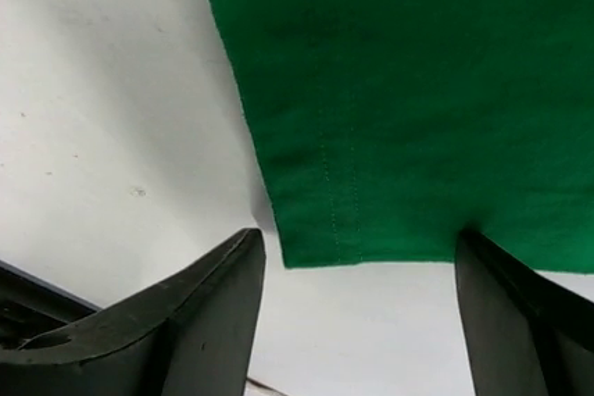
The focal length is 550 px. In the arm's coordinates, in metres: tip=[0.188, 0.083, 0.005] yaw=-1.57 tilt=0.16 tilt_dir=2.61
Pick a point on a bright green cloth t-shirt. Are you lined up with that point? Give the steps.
Bright green cloth t-shirt: at (501, 39)
Spot straight below the gripper: (357, 238)
Offset right in the image ≈ 0.024 m
Offset up in the image ≈ 0.075 m
Image right, in the arm's axes = (cos(yaw), sin(yaw)) = (cos(-1.57), sin(-1.57)) = (0.001, -1.000)
Image up, in the arm's axes = (-sin(yaw), cos(yaw)) = (1.000, 0.001)
Move = offset right × image right + offset up × image up = 0.024 × (0.001, -1.000) + 0.075 × (1.000, 0.001) = (0.075, -0.024) m
New position = tip + move = (0.188, 0.083) + (0.075, -0.024) = (0.263, 0.059) m
Length of the move = √(0.075² + (-0.024)²) = 0.079 m
Lined up (within 0.02 m)? 0.079 ≥ 0.02, so no
